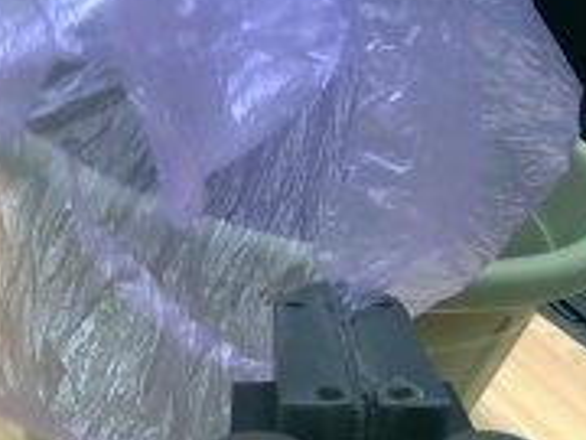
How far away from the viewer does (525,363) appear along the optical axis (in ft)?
1.606

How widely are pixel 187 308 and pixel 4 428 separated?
260 millimetres

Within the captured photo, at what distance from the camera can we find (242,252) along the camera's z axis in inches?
4.57

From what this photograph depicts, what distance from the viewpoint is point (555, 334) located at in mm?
531

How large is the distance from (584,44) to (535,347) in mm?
1151

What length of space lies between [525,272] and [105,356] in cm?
10.9

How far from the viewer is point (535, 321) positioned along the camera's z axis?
54.3 cm

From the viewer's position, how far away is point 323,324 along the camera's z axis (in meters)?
0.093

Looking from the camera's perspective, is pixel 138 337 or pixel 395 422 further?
pixel 138 337

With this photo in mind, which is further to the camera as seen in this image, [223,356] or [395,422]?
[223,356]

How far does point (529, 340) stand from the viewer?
51.5 centimetres

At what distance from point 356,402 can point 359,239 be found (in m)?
0.043

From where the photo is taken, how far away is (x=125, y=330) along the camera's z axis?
12.1cm

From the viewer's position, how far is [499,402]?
0.445 m

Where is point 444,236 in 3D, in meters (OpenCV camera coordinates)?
(0.025, 0.003, 0.118)

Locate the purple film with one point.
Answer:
(122, 203)

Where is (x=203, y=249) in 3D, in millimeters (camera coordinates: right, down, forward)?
(-15, 5, 118)

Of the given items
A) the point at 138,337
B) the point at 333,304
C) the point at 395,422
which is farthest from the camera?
the point at 138,337
